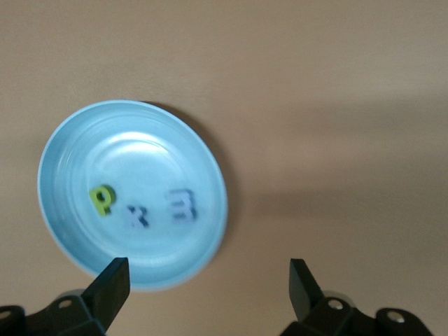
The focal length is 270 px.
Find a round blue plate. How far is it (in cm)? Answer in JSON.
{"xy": [70, 147], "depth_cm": 28.3}
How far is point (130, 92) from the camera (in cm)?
27.6
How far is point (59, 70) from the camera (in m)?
0.279
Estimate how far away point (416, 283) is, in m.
0.284
